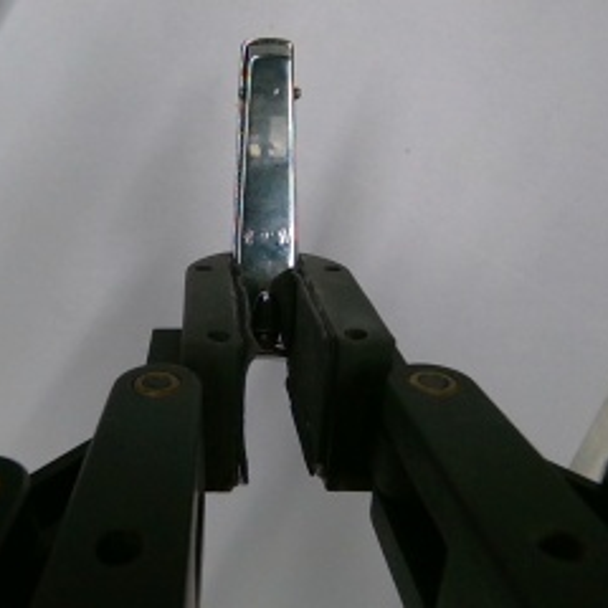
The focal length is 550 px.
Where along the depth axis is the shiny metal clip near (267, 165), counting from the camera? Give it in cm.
9.3
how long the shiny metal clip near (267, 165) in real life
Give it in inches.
1.7
